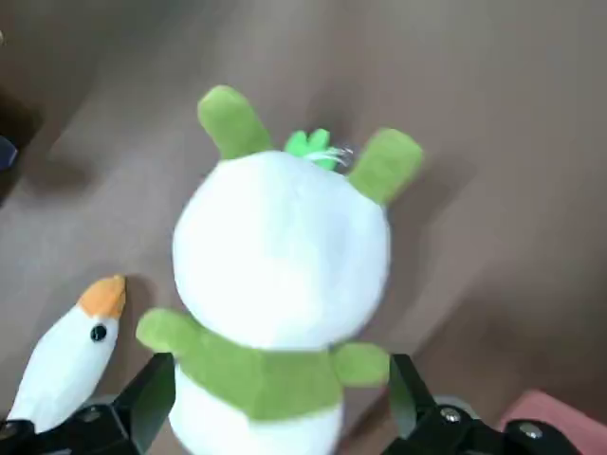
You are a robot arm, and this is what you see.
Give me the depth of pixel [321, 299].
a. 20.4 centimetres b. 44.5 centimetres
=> a
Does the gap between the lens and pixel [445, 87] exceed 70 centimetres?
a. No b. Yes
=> a
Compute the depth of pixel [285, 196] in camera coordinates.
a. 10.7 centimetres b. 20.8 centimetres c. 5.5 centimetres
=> b
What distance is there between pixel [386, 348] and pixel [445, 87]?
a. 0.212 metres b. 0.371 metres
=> a
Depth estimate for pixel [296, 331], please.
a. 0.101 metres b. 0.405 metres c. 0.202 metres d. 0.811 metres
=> c
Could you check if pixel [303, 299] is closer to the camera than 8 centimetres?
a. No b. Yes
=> a
